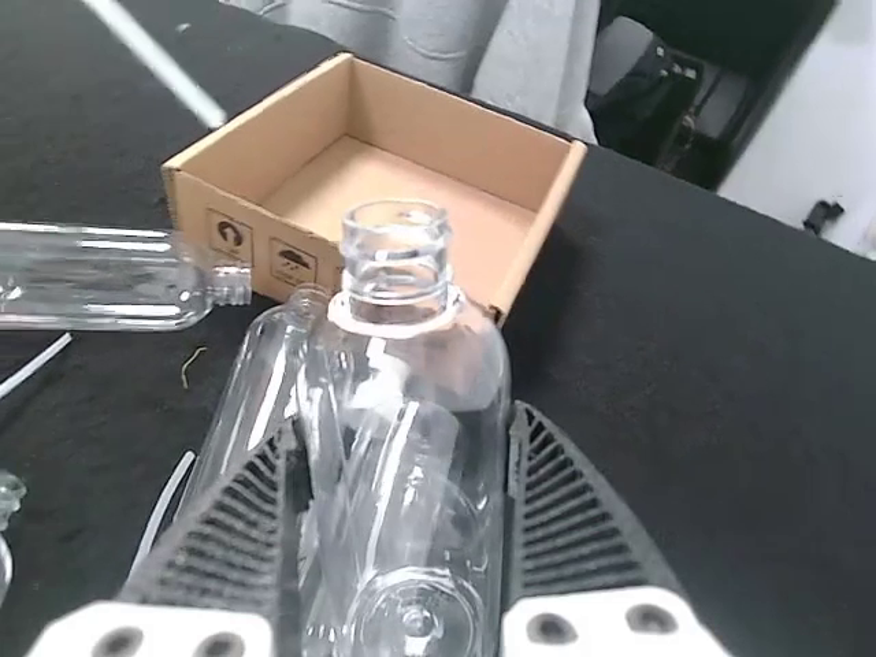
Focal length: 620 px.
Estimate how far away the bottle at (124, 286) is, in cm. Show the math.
Actual size ≈ 4.1 cm
Opposite edges: (124, 329), (125, 229)
Size in pixels = √((125 - 124)² + (329 - 229)²) = 100 px
Distance from the camera = focal length × actual size / size in pixels = 620 × 4.1 / 100 = 25.4 cm
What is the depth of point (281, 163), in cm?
33.7
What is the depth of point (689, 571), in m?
0.23
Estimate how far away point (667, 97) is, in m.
1.02
